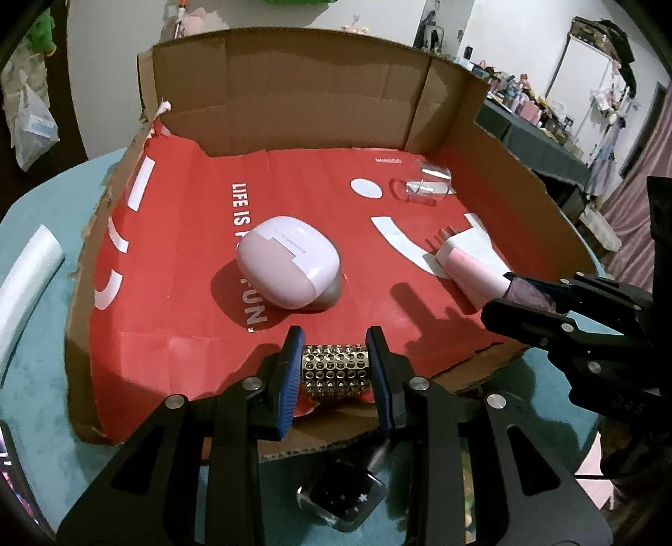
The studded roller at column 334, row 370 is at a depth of ten centimetres.
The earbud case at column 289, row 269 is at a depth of twelve centimetres.
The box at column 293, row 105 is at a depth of twenty-two centimetres.
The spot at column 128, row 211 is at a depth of thirteen centimetres.
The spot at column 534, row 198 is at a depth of twenty centimetres.
